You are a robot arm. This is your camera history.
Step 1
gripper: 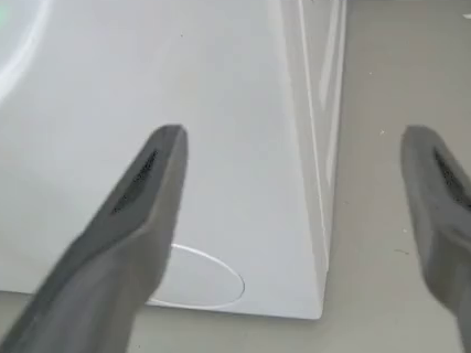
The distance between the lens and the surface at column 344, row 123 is 63.2 centimeters.
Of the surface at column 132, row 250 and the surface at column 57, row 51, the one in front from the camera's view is the surface at column 132, row 250.
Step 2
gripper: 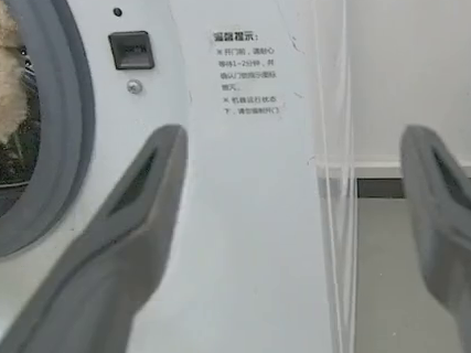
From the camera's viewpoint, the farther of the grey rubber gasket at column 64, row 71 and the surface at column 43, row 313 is the grey rubber gasket at column 64, row 71.
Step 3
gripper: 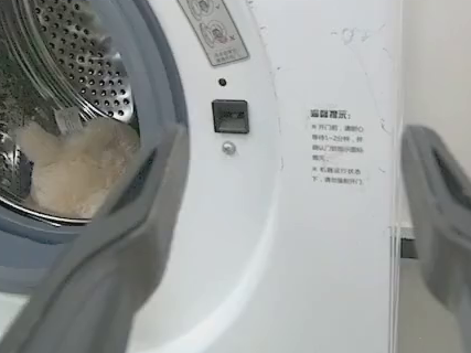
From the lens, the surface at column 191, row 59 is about 32.6 centimeters away.
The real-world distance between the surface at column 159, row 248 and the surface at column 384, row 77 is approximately 21.3 centimeters.
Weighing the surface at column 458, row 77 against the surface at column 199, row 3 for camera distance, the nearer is the surface at column 199, row 3.
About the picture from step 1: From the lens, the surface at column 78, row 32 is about 25.0 centimeters away.
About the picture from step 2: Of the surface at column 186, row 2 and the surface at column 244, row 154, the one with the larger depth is the surface at column 244, row 154.
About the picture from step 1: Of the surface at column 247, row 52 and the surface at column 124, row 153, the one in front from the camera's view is the surface at column 247, row 52.
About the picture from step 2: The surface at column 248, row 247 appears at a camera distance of 33.8 centimeters.
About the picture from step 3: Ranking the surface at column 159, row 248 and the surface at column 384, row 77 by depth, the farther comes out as the surface at column 384, row 77.
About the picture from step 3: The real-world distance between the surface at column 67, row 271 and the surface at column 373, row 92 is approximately 22.8 centimeters.
